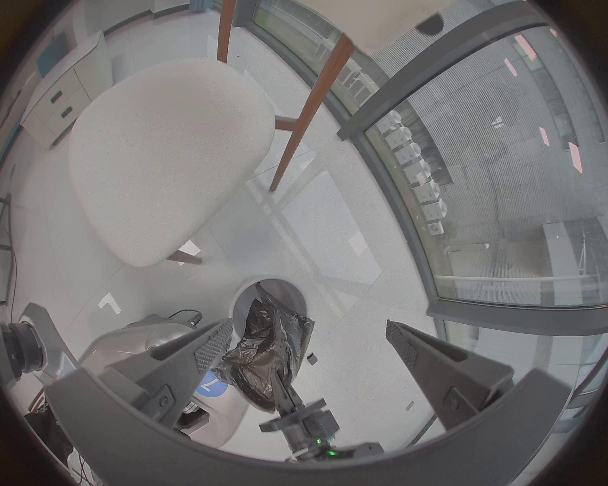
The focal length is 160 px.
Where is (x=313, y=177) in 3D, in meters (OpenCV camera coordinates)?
(0.047, -0.321, 0.767)

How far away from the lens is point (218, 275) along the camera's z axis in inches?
23.15

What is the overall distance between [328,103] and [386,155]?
0.477m

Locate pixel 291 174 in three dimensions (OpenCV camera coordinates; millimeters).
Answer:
(-59, -320, 727)

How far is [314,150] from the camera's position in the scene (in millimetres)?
781

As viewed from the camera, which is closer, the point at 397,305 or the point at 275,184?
the point at 275,184

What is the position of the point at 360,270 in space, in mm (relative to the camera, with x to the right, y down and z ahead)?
(293, 143, 826)

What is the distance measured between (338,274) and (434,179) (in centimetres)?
68.9

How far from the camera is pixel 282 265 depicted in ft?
2.241

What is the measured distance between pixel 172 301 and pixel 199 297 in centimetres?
11.3

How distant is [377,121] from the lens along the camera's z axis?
703mm

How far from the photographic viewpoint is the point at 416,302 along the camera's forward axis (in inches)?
39.59

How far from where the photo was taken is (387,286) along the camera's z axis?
0.894 metres

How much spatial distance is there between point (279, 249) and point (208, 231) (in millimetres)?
297

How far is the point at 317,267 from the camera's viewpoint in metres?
0.738

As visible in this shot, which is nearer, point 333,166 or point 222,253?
point 222,253

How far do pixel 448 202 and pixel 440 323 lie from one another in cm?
111.3

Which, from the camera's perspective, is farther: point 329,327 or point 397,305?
point 397,305

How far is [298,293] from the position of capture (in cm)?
45.5

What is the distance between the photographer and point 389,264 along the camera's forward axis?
91.4 cm

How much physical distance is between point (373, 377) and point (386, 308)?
1.598 ft
